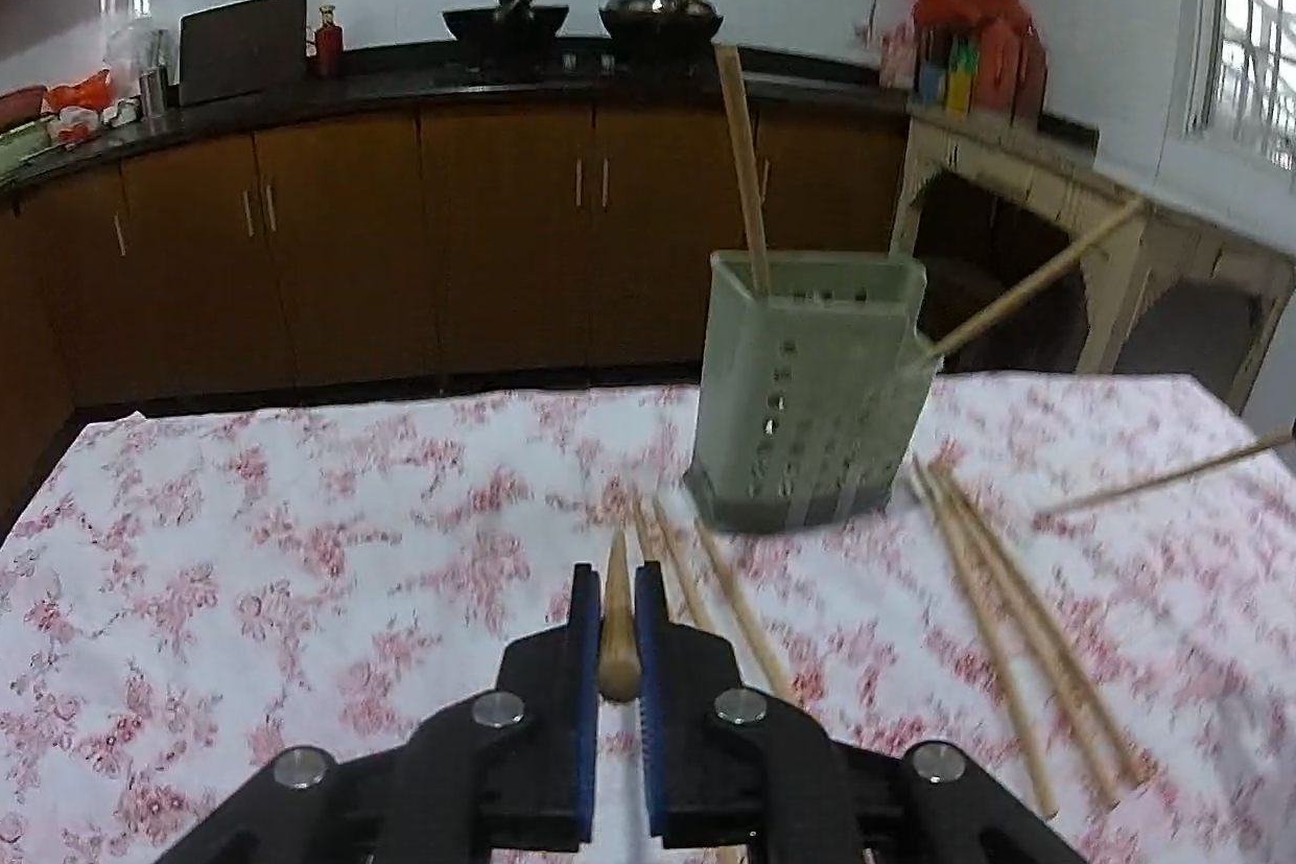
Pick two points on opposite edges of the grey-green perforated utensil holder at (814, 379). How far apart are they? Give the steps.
Actual span ≈ 15.7 cm
Edges: (798, 526), (830, 253)
Span in pixels = √((830 − 798)² + (526 − 253)²) = 275 px
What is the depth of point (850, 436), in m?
0.33
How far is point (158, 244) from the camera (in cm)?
120.3
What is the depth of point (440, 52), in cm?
157.7
